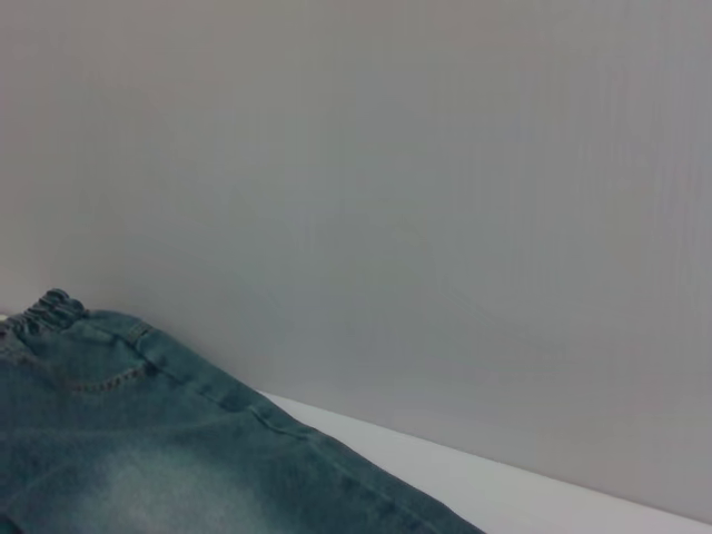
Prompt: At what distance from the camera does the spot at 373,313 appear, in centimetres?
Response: 43.6 centimetres.

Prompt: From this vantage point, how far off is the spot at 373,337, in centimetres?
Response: 44.3 centimetres.

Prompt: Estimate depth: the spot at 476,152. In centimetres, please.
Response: 36.7 centimetres.

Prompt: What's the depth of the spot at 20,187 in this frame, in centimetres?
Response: 53.8 centimetres.

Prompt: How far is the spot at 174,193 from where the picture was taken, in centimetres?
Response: 47.3 centimetres.

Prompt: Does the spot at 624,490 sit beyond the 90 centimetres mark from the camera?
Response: No.

